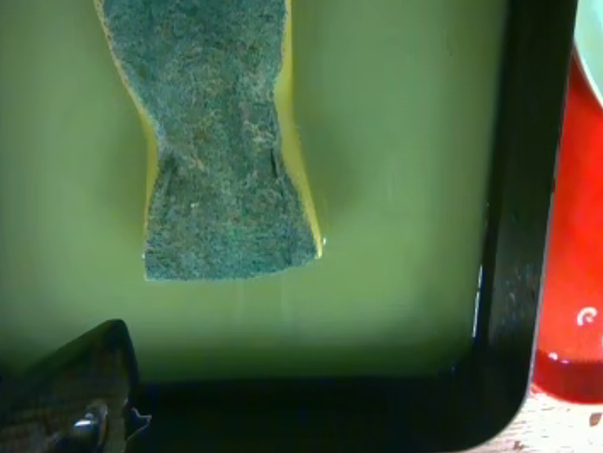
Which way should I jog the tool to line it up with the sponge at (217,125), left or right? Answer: Left, I think.
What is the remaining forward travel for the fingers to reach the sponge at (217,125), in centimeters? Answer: Something like 7.7cm.
